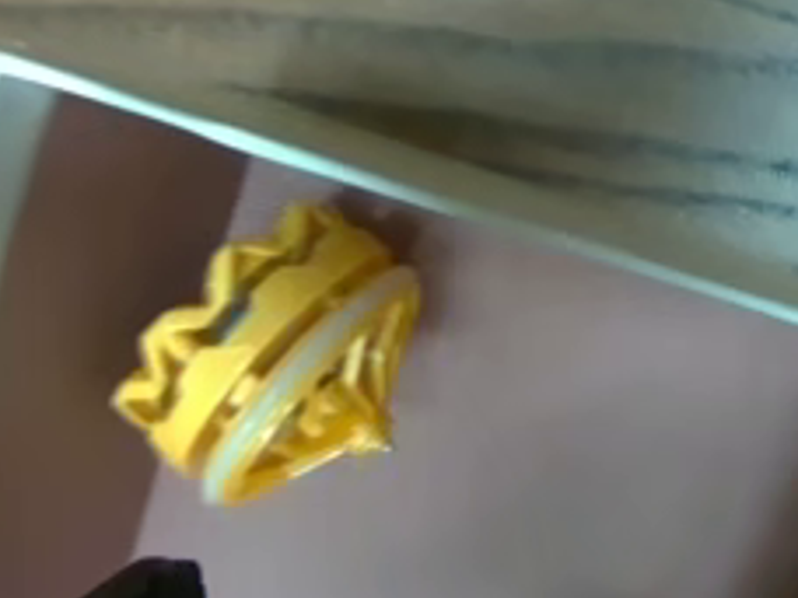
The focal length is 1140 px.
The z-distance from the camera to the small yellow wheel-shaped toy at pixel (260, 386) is 17.5 centimetres.
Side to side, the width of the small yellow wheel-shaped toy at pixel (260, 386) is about 4.7 centimetres.
